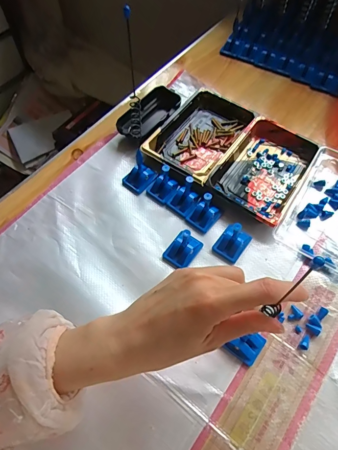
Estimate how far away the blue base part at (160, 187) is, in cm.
44.1
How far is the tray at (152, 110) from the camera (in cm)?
51.9
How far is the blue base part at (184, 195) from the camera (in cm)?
43.1
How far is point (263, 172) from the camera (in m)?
0.452
